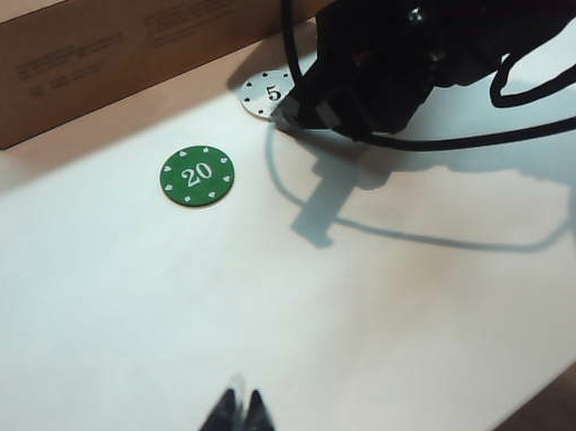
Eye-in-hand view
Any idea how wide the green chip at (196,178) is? 3.8cm
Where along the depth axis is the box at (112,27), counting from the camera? 26.0cm
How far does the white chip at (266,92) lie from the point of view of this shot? 29.6cm
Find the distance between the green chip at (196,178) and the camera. 26.1cm
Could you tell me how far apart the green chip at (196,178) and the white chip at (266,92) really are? 7.2cm
